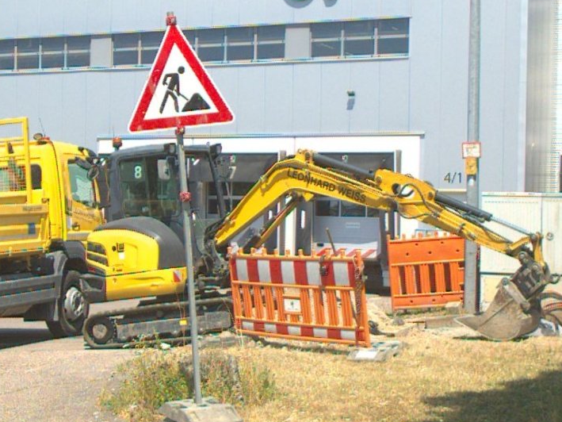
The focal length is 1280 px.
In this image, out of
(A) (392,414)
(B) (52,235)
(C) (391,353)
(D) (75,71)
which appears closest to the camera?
(A) (392,414)

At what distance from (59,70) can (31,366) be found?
33396 mm

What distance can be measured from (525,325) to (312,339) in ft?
7.76

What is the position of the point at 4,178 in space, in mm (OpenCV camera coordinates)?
(-3963, -442, 18102)

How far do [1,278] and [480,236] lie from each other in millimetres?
6371

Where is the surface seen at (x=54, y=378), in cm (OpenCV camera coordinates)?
(-237, 167, 1323)

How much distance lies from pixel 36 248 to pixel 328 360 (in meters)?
5.63

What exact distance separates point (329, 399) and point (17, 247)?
7.49 metres

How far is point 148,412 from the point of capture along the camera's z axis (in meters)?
10.2

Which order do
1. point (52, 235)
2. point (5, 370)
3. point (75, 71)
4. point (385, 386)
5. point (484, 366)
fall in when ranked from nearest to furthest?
point (385, 386) → point (484, 366) → point (5, 370) → point (52, 235) → point (75, 71)

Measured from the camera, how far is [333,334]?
14.0 metres

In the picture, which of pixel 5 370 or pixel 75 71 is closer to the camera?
pixel 5 370

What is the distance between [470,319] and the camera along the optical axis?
14.2 m

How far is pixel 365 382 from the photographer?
11581 millimetres

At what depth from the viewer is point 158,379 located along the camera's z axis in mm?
10170

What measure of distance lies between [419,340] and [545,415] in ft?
17.2

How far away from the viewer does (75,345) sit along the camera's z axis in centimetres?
1663

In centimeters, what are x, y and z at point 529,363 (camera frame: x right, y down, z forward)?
(234, 138, 1239)

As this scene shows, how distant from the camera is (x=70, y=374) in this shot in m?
13.6

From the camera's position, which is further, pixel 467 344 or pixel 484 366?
pixel 467 344

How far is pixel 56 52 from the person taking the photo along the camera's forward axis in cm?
4674

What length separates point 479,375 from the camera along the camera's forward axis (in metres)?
11.9
